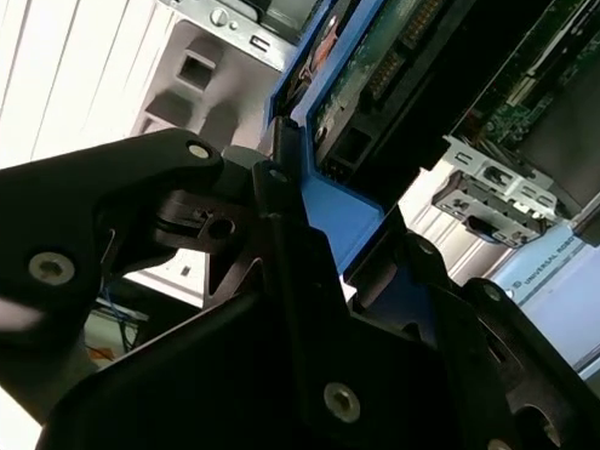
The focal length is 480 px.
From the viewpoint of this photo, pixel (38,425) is 62 millimetres away.
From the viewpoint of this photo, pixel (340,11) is 195 millimetres away.
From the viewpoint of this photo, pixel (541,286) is 540 millimetres away.
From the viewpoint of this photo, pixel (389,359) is 86 millimetres away.
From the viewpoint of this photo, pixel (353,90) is 134 millimetres away.
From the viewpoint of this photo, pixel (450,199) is 373 millimetres away.
